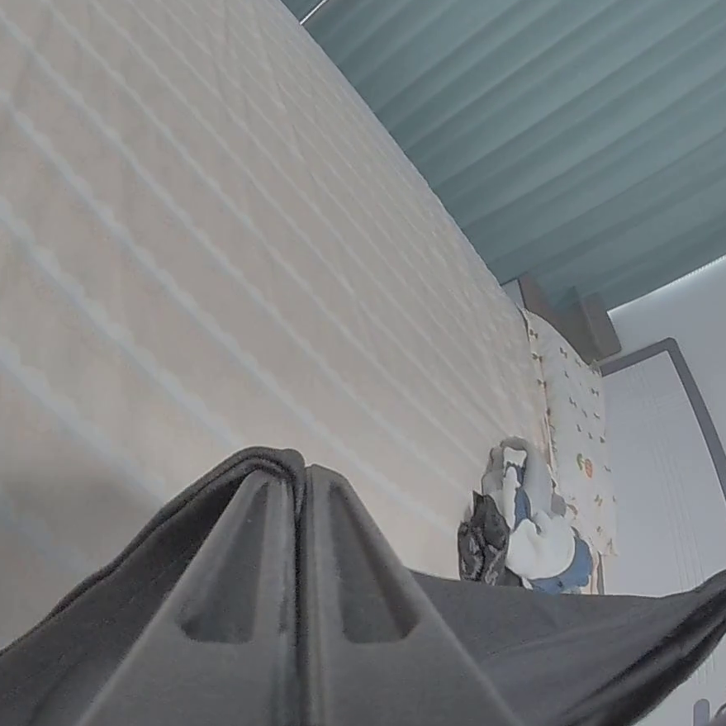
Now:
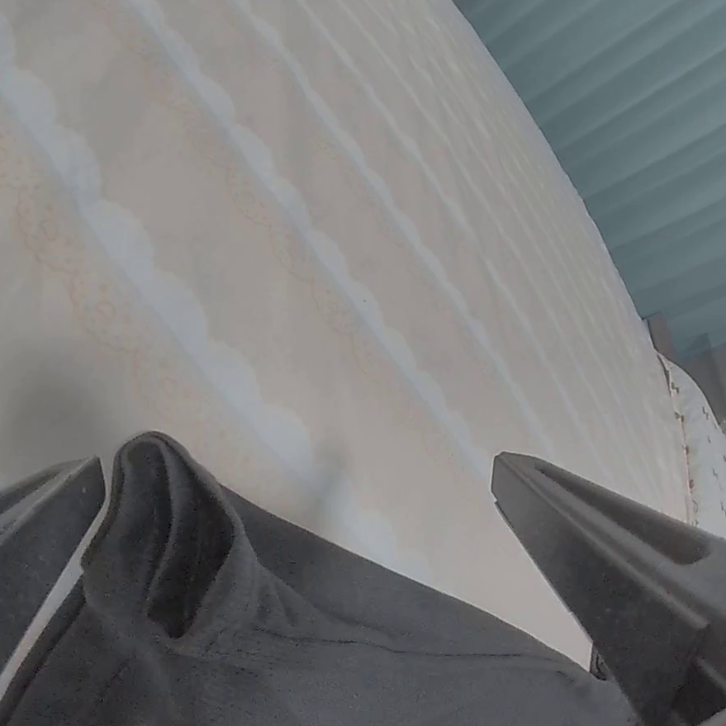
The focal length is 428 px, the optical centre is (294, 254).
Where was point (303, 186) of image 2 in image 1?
[129, 224]
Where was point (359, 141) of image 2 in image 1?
[169, 191]
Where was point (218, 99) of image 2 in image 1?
[83, 187]
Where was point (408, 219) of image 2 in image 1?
[200, 231]
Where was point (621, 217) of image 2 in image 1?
[479, 193]
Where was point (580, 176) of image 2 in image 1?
[438, 162]
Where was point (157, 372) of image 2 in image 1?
[63, 309]
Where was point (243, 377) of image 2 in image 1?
[98, 311]
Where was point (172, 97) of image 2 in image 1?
[60, 192]
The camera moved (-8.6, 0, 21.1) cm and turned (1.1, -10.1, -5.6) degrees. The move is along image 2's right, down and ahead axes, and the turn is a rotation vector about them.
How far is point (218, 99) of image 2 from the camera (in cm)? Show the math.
Same point in image 1: (83, 187)
Lens distortion: too large to triangulate
Depth ≈ 18.1 cm
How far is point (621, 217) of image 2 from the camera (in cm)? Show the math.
Same point in image 1: (479, 193)
Lens distortion: too large to triangulate
Depth ≈ 117.6 cm
